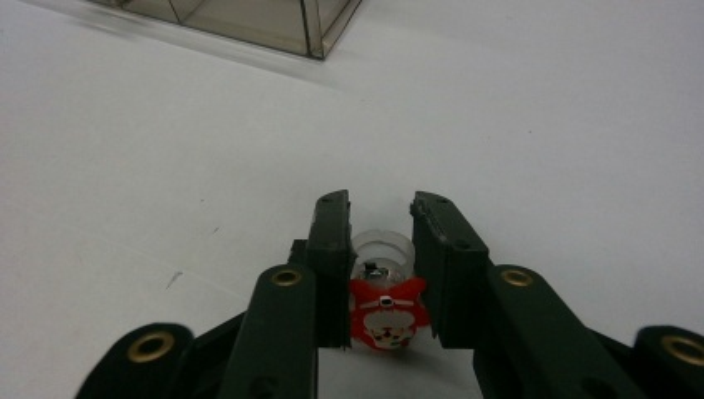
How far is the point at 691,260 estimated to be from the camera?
10.8cm

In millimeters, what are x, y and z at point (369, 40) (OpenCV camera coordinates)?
(9, -75, 170)

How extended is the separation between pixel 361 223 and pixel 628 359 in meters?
0.076

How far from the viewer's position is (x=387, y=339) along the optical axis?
0.277 ft

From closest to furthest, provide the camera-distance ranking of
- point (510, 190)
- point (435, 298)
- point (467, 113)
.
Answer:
point (435, 298) → point (510, 190) → point (467, 113)

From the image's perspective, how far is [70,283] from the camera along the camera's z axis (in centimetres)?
10.8

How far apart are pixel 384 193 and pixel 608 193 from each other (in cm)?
7.6

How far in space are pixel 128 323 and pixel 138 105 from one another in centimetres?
9.2

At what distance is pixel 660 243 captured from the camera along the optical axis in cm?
11.1

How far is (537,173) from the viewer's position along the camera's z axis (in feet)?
0.416

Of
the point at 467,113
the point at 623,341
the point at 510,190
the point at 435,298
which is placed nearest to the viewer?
the point at 435,298

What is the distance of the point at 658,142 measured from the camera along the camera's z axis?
134 millimetres

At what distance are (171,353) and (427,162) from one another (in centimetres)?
10.2

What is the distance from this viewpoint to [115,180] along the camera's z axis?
12.8 centimetres

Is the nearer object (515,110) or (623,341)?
(623,341)

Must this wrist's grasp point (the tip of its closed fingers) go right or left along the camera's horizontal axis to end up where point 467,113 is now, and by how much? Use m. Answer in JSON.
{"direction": "right", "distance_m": 0.037}

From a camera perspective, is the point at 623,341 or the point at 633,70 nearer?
the point at 623,341

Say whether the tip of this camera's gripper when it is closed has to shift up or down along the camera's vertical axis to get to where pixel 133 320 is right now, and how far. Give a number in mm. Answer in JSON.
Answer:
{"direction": "down", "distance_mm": 28}

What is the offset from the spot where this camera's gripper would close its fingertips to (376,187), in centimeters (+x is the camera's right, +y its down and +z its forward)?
(0.0, -1.1, 1.3)

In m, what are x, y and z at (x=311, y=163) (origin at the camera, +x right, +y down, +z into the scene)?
(-0.014, -0.013, 0.131)

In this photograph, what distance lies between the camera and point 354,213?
4.70 inches

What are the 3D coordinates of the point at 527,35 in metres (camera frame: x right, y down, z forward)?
(0.084, -0.078, 0.171)

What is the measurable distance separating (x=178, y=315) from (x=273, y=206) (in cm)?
4.3

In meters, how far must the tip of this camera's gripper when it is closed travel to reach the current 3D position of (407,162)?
0.029

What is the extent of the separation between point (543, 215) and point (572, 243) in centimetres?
1.2

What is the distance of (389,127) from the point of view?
0.140 m

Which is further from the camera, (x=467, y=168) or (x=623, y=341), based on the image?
(x=467, y=168)
